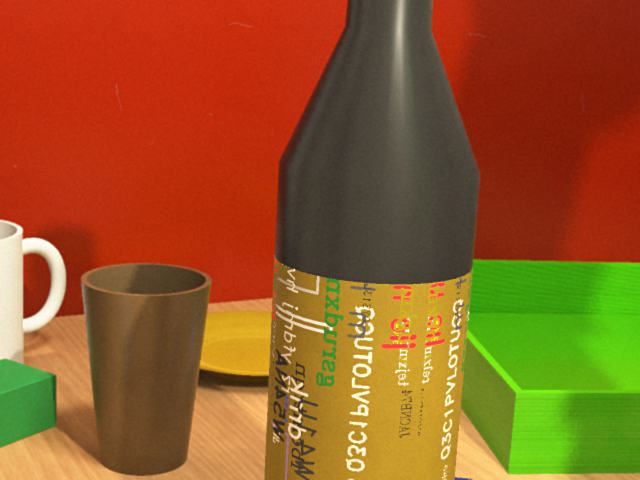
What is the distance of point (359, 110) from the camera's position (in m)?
0.373

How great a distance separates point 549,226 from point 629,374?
30.2cm

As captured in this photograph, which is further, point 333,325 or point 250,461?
point 250,461

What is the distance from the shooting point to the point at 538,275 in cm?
88.5

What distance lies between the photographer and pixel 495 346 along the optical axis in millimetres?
797

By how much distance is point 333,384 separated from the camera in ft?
1.262

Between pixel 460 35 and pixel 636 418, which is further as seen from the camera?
pixel 460 35

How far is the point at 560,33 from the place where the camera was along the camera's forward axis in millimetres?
988

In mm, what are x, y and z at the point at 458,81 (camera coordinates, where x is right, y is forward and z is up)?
(123, 947, 140)

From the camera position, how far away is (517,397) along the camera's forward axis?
1.882ft

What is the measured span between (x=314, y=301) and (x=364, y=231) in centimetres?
3.3

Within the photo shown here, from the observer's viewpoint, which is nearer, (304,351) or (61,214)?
(304,351)

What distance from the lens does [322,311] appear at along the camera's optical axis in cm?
38.2

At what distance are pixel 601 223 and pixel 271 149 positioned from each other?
375 millimetres

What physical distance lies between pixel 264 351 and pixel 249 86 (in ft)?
0.741

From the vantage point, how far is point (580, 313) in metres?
0.897

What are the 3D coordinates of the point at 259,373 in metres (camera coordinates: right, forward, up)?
(-0.038, 0.680, -0.085)
